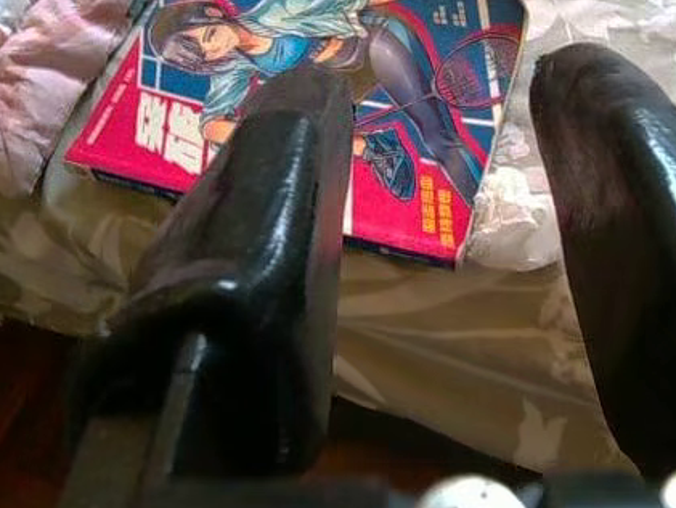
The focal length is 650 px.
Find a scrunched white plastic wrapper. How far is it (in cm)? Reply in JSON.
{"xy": [516, 224], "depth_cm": 29.1}
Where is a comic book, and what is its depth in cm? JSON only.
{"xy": [427, 55], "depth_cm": 32.5}
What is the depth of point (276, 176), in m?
0.068
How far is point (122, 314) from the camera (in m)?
0.068
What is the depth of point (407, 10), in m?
0.341
